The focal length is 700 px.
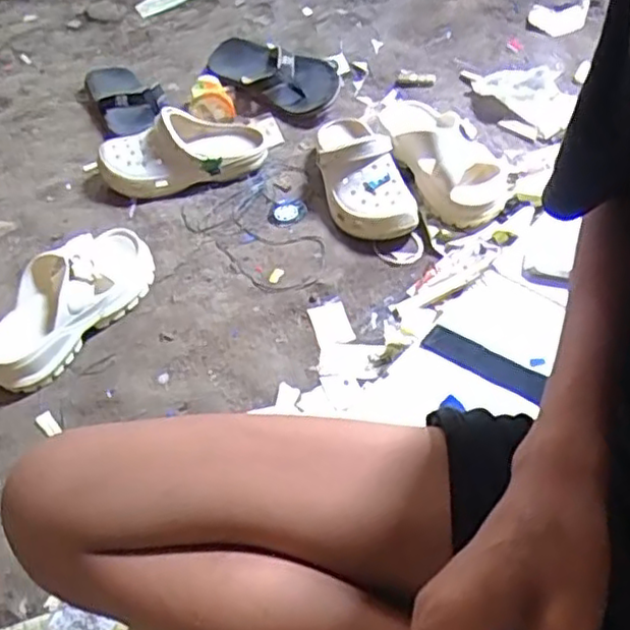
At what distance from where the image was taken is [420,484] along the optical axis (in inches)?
18.62

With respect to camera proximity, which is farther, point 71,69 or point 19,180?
point 71,69

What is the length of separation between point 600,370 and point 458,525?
0.15 m

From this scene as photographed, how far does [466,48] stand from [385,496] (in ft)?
2.93

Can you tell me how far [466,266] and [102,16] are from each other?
3.010 ft

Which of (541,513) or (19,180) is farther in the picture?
(19,180)

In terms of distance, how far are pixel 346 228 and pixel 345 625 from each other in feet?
1.86

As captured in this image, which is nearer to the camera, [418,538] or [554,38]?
[418,538]

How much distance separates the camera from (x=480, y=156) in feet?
3.02

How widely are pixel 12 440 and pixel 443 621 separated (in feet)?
1.99

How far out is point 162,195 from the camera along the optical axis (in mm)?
1007

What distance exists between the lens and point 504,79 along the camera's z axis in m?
1.06

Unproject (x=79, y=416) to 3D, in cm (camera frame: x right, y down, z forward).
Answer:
(-26.7, 11.5, 80.0)

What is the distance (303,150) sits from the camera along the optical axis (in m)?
1.05

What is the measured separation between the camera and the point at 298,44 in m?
1.18

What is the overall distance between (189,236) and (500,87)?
0.51 meters

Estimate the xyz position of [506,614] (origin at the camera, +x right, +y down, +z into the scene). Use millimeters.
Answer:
(82, 128, 302)

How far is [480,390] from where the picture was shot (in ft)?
2.22

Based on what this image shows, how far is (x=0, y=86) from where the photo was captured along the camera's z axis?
4.138ft

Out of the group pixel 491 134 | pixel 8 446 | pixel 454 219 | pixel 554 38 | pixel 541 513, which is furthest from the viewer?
pixel 554 38

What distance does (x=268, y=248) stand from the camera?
3.034 ft

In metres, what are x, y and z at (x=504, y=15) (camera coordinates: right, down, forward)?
(0.322, -0.508, 1.189)

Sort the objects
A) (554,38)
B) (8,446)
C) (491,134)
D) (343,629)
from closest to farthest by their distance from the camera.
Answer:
(343,629) → (8,446) → (491,134) → (554,38)
